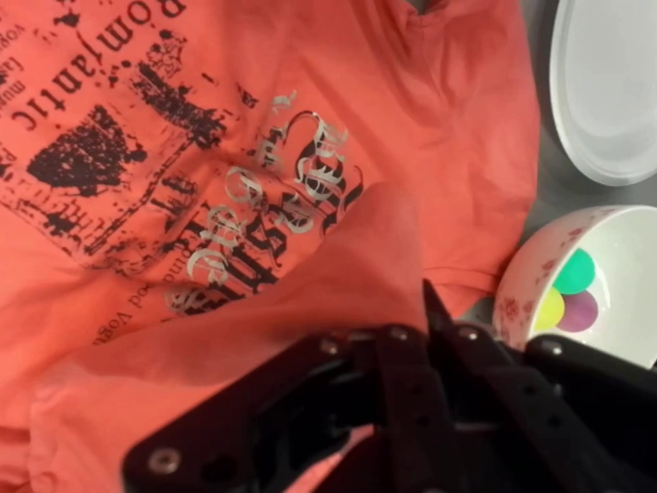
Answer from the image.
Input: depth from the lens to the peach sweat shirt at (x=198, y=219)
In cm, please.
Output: 29.0
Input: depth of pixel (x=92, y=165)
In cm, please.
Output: 25.7
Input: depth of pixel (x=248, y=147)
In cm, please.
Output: 29.1
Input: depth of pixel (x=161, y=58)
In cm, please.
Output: 25.8
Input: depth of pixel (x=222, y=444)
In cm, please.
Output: 8.9
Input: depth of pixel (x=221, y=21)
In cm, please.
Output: 26.5
